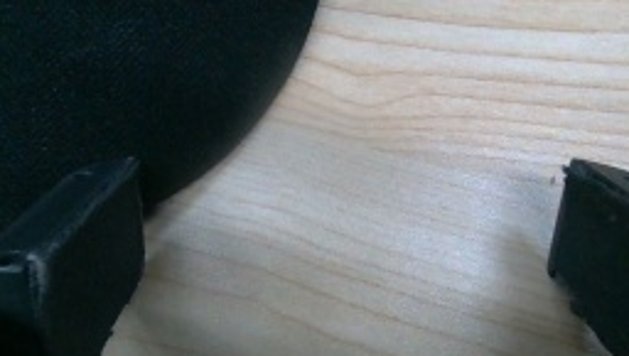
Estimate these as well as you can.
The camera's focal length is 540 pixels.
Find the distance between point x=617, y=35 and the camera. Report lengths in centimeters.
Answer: 13.5 centimeters
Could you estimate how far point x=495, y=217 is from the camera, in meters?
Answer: 0.111 meters
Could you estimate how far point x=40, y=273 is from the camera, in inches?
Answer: 2.3 inches
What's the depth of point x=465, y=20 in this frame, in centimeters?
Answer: 13.6 centimeters
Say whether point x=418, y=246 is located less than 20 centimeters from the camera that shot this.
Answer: yes
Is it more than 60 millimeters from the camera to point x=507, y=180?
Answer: yes
